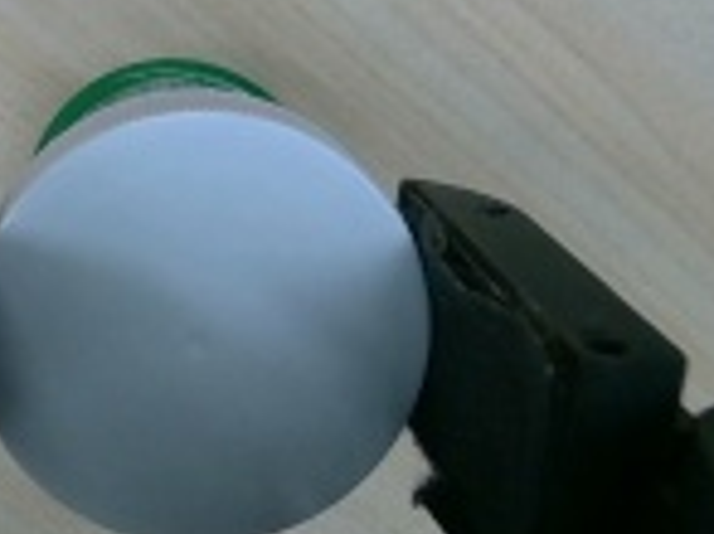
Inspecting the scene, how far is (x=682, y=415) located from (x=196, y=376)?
0.035 m

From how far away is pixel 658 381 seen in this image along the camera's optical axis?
0.076 metres

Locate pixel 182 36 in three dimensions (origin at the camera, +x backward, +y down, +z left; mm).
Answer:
(-150, -33, 25)

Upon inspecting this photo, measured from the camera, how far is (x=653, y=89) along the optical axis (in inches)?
6.64

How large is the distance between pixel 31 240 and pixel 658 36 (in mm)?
114

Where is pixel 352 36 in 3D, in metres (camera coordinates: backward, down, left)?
(-0.156, -0.034, 0.001)

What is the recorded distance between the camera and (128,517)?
0.289 feet

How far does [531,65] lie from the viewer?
16.4cm

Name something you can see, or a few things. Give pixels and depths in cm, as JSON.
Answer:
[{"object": "small white-capped bottle", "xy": [201, 332], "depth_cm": 8.5}]

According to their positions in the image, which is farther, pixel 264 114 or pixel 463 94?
pixel 463 94

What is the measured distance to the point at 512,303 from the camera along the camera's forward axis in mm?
84

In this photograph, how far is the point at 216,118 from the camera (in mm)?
83

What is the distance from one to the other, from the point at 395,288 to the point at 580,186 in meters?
0.087

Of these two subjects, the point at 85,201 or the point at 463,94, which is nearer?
the point at 85,201

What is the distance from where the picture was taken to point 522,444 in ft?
0.261

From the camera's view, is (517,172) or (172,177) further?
(517,172)

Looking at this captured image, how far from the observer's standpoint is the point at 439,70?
0.161m
